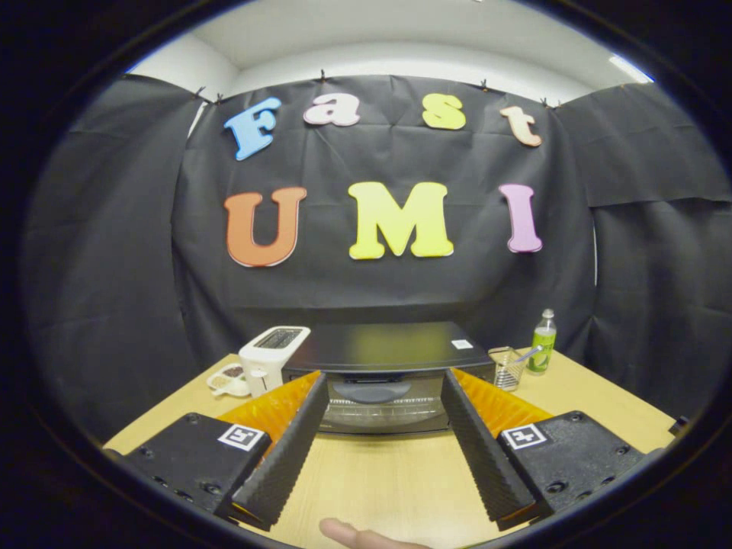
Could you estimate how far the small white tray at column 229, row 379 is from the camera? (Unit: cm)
53.0cm
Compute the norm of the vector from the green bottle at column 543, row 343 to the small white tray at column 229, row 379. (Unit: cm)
81.4cm
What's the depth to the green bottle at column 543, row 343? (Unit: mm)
486mm
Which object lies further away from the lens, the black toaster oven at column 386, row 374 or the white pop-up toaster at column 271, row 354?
The white pop-up toaster
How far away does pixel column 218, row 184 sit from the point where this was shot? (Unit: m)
0.906m
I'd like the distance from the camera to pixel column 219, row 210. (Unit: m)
0.894m
